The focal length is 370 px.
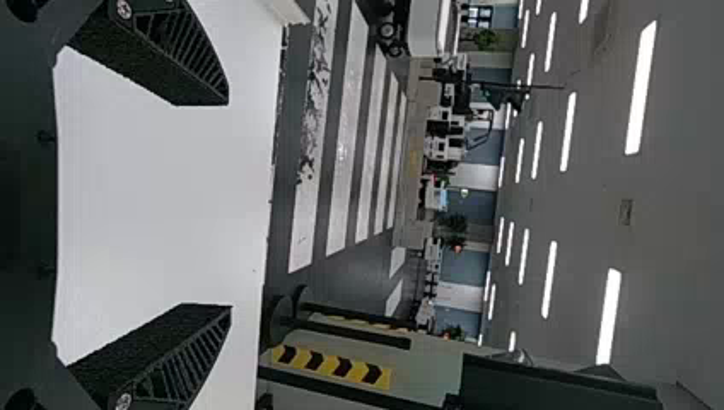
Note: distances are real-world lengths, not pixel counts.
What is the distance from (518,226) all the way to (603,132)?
4907 mm

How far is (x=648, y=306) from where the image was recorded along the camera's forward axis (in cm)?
301.0

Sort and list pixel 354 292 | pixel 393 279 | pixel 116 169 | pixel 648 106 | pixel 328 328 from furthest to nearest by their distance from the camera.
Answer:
pixel 393 279 > pixel 354 292 > pixel 648 106 > pixel 328 328 > pixel 116 169

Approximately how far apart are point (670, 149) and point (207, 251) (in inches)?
144.78

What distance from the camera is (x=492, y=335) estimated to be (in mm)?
10409

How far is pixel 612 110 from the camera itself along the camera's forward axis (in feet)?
14.038

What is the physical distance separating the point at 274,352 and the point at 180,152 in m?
2.245

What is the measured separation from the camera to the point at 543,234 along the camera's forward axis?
22.098 ft

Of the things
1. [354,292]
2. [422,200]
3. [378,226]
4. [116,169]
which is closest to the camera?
[116,169]

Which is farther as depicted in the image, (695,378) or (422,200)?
(422,200)

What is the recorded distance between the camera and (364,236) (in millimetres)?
4527

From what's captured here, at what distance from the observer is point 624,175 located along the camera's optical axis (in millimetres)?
3766

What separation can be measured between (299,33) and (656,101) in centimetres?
315.2

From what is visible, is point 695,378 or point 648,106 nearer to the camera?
point 695,378

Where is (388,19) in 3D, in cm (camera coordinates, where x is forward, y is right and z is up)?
(441.9, 24.7, 220.0)

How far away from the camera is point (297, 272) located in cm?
271.6

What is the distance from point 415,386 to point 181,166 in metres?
2.169

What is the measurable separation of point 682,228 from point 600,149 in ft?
6.684

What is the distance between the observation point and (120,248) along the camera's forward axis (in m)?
0.369

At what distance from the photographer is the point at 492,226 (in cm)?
1209.1

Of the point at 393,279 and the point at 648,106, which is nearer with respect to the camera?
the point at 648,106

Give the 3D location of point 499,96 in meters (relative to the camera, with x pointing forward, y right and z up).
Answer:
(6.177, 2.199, 1.787)

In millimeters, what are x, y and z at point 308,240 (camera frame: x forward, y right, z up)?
(2811, -450, -277)
